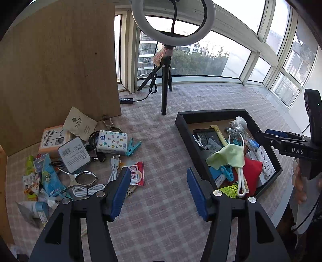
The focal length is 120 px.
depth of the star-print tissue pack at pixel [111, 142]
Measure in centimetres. About 28 centimetres from the camera.
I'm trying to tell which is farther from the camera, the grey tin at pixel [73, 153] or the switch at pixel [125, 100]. The switch, I'd say.
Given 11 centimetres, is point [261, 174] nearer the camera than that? no
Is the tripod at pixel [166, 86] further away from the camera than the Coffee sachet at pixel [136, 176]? yes
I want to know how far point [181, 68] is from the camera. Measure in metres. 0.54 metres.
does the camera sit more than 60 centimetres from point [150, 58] no
